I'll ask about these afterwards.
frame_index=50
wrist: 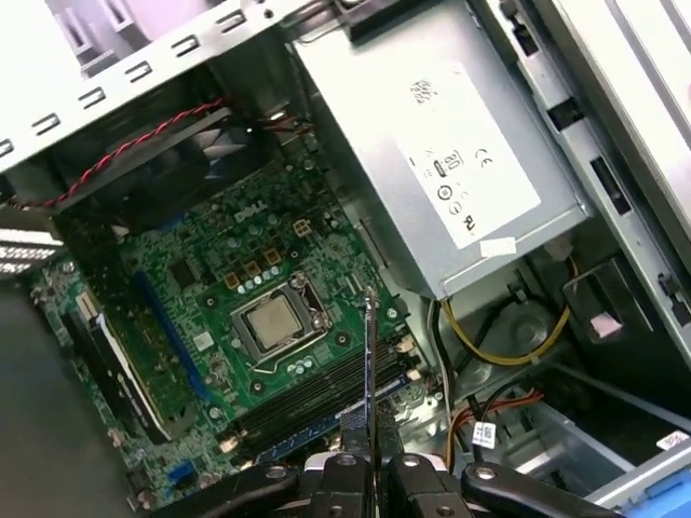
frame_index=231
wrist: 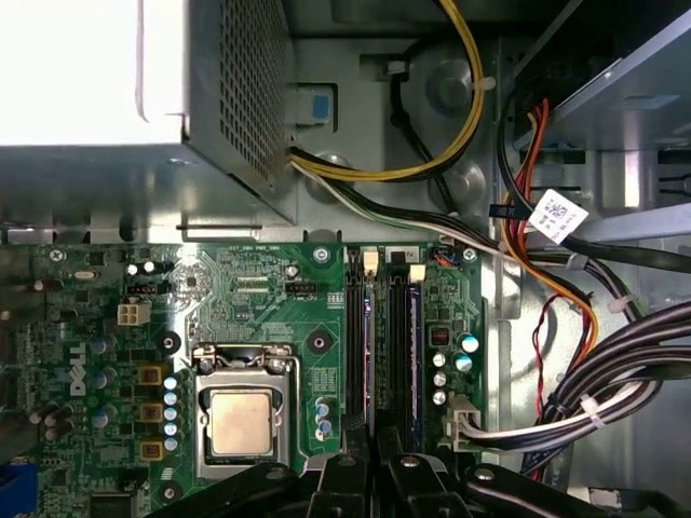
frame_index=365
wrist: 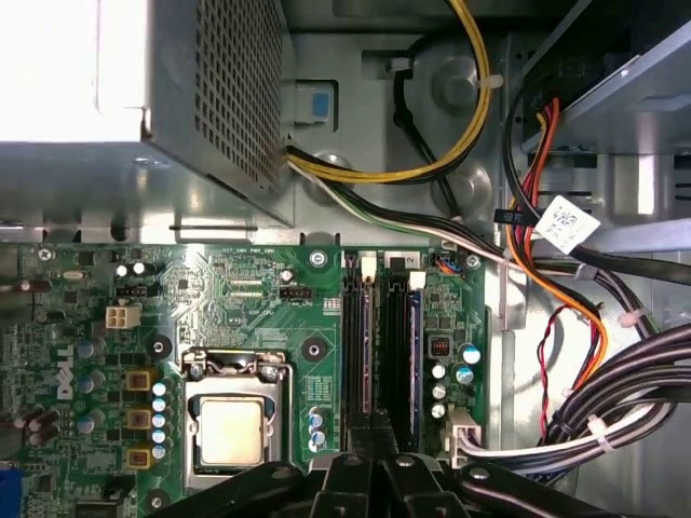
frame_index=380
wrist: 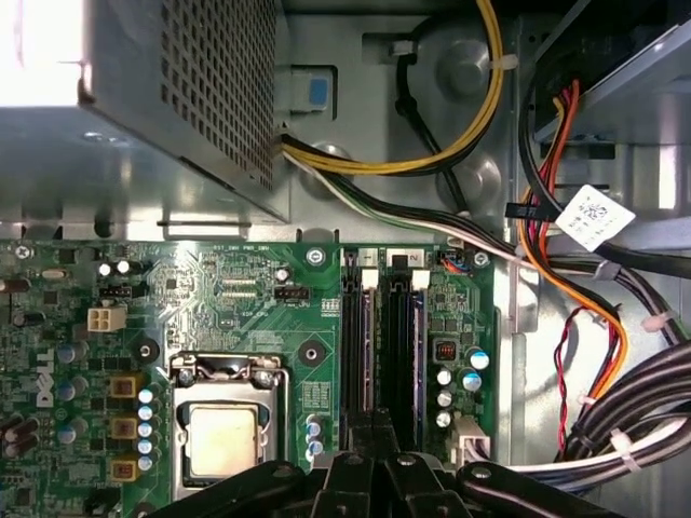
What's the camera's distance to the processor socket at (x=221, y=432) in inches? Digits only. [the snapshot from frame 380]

7.3

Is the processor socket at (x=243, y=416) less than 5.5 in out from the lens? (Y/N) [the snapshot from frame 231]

N

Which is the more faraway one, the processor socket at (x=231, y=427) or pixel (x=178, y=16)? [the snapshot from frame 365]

processor socket at (x=231, y=427)

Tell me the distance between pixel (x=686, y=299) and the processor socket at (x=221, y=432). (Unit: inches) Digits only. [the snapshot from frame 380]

8.9

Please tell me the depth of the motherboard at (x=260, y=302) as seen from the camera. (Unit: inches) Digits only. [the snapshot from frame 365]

8.0

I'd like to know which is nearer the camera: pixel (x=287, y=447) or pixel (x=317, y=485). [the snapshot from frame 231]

pixel (x=317, y=485)

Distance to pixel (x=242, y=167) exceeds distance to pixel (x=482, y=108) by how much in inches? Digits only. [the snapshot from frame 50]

3.2

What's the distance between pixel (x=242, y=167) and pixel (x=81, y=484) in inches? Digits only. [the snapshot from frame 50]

9.5

